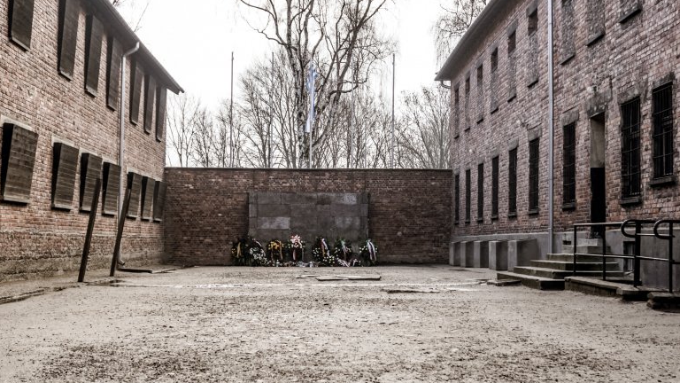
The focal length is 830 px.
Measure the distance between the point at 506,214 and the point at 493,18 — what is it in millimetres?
6038

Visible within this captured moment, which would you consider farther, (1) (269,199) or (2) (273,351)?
(1) (269,199)

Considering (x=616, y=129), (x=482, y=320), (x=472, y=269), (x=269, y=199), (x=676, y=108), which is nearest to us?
(x=482, y=320)

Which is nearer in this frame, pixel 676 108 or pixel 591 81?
pixel 676 108

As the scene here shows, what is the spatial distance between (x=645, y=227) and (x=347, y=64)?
22.4 metres

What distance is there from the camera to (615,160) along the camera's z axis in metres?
15.2

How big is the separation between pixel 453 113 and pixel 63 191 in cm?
1678

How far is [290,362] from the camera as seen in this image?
19.0 ft

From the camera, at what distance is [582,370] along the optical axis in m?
5.51

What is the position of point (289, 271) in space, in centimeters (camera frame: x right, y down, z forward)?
(-136, 218, 2262)

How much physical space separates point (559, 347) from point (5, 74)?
1175 cm

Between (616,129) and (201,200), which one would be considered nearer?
(616,129)

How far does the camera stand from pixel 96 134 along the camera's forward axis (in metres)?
20.8

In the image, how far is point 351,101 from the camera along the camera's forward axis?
156ft

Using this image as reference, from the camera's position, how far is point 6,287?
13216 mm

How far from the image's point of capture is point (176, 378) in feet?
17.0

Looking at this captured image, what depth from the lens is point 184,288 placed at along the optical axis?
1403cm

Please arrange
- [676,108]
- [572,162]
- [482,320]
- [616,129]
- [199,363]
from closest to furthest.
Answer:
[199,363]
[482,320]
[676,108]
[616,129]
[572,162]

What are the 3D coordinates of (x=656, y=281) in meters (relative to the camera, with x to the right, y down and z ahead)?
(4.85, 1.38, 12.73)

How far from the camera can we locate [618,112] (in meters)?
15.1

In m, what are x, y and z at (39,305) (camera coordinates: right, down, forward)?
(-3.69, 1.40, 10.21)

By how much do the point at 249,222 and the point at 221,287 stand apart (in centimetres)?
1425

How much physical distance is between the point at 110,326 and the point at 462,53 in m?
22.9
